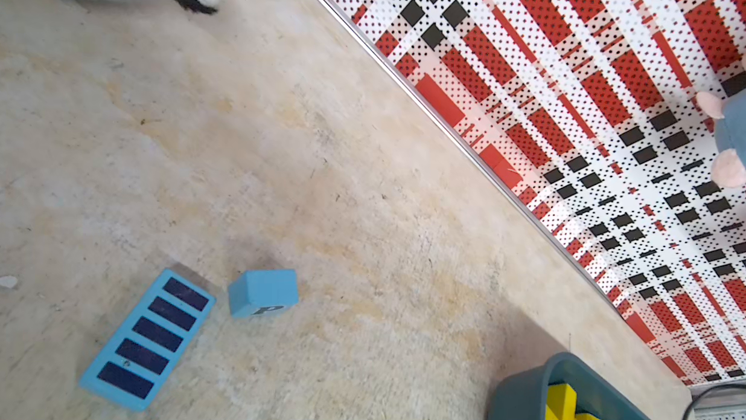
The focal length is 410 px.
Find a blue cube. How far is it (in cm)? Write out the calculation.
Pixel: (264, 291)
Endpoints: (229, 296), (297, 288)
Apparent span = sqrt((297 - 229)^2 + (296 - 288)^2) = 68 px
Actual span: about 3.7 cm
Distance from the camera = focal length * actual span / apparent span = 410 * 3.7 / 68 = 22.3 cm
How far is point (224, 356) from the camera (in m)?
0.223
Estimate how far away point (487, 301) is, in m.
0.403
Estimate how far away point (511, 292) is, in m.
0.437
